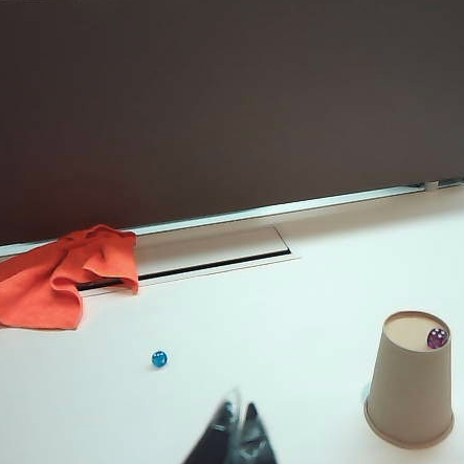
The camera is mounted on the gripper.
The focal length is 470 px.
### Which is further into the scene, the six-showing purple die @ (x=438, y=335) or the orange cloth? Reply in plain English.
That's the orange cloth.

### How wide does the hand have to open to take the paper cup @ (x=407, y=403)? Reply in plain English.
62 millimetres or so.

### What's the camera's distance to the paper cup @ (x=407, y=403)? Reply in plain English.
377 millimetres or so.

### How much length does the paper cup @ (x=407, y=403) have? Reply in plain English.
It's 110 millimetres long.

